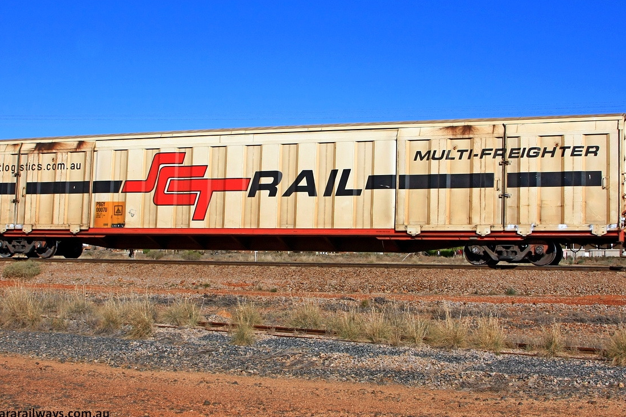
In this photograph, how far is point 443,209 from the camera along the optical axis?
13545 millimetres

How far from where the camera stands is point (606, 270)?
1366cm

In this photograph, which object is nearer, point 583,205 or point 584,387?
point 584,387

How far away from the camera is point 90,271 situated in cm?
1577

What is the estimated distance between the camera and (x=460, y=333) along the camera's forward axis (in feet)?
26.0

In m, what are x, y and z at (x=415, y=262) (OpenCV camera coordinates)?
(4.69, 2.48, 25.31)

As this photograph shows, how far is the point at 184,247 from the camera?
1594 centimetres

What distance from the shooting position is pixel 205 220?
48.8 ft

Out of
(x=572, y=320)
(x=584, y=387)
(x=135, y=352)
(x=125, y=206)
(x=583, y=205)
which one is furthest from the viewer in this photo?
(x=125, y=206)

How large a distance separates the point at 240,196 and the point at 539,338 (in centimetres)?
861

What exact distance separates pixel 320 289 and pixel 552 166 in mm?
6250

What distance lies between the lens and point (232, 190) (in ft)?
48.4

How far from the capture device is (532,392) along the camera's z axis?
5762 mm

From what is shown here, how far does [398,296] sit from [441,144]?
3.96 meters

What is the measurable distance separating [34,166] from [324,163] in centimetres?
879

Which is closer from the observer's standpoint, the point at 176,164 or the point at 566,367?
the point at 566,367

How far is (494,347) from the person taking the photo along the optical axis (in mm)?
7637

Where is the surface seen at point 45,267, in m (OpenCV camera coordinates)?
(-7.80, 1.72, 15.85)

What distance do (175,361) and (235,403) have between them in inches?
75.9

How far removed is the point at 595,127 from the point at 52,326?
12.2 m

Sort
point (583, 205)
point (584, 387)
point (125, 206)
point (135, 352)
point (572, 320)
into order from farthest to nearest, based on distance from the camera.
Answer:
point (125, 206)
point (583, 205)
point (572, 320)
point (135, 352)
point (584, 387)

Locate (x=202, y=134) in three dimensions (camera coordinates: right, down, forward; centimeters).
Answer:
(-304, -204, 1509)

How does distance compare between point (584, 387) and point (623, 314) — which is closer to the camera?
point (584, 387)
